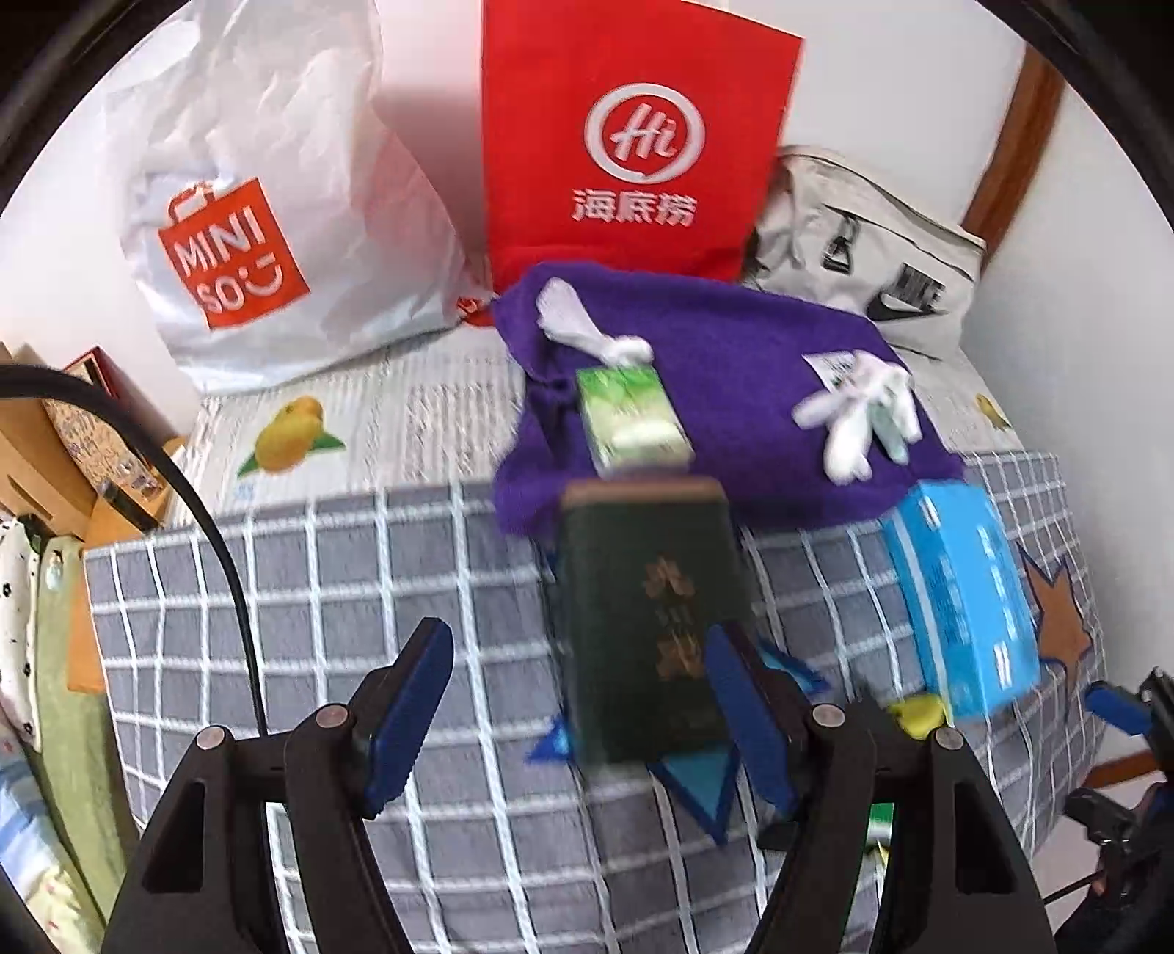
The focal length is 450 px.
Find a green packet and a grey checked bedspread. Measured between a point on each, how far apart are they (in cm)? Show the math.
Green packet: at (633, 428), depth ≈ 25.3 cm
Grey checked bedspread: at (499, 853), depth ≈ 16.6 cm
Gap in the image plane ≈ 22.0 cm
Depth gap = 25.3 − 16.6 = 8.7 cm
Distance = √(gap in the image plane² + depth gap²) = √(22.0² + 8.7²) = 23.7 cm
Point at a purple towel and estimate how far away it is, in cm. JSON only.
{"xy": [727, 346], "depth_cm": 34.2}
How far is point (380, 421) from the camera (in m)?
0.28
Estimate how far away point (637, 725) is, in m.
0.15
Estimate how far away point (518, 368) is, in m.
0.31
